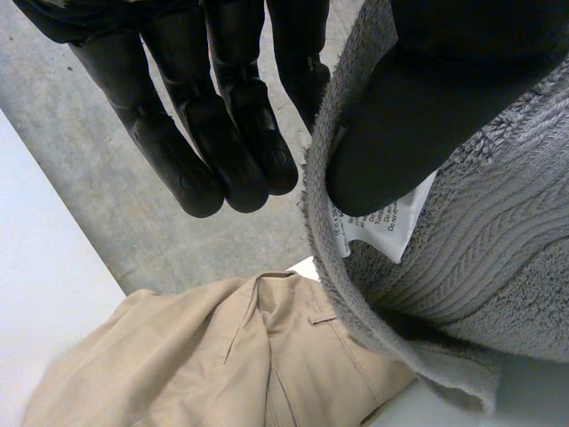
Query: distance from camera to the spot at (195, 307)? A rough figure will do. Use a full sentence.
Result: The spot at (195, 307) appears at a camera distance of 36 cm.
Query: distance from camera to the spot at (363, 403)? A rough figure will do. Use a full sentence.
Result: The spot at (363, 403) appears at a camera distance of 27 cm.
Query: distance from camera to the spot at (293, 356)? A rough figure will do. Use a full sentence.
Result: The spot at (293, 356) appears at a camera distance of 31 cm.
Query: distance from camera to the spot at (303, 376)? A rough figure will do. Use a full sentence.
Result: The spot at (303, 376) appears at a camera distance of 29 cm.
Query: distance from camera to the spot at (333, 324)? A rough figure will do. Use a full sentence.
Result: The spot at (333, 324) appears at a camera distance of 33 cm.
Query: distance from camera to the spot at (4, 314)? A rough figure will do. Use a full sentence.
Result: The spot at (4, 314) appears at a camera distance of 37 cm.
